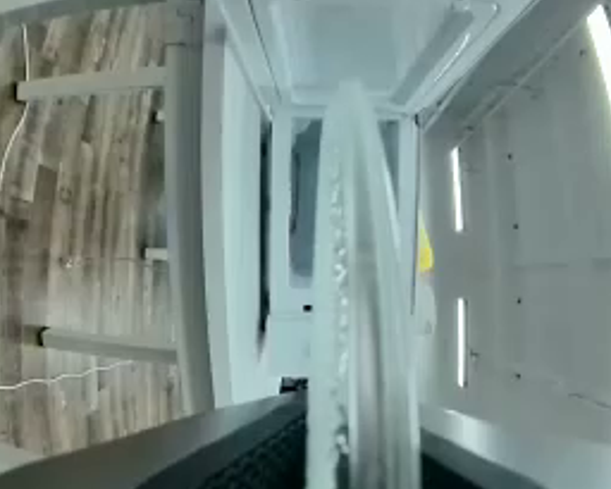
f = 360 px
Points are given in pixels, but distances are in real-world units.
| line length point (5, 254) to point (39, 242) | 13.7 centimetres |
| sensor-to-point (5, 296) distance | 83.2 centimetres |
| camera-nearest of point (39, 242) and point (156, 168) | point (39, 242) |
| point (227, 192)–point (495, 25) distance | 29.4 centimetres |
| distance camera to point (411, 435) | 8.0 centimetres |
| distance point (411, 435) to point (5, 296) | 112.9 centimetres |
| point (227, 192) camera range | 36.2 centimetres |
